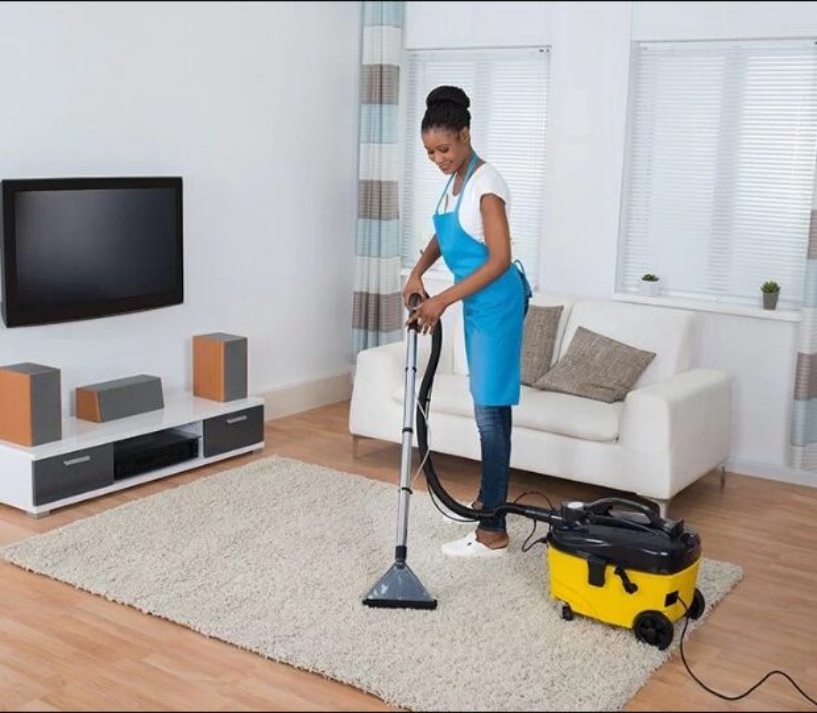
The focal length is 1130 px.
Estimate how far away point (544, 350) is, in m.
4.850
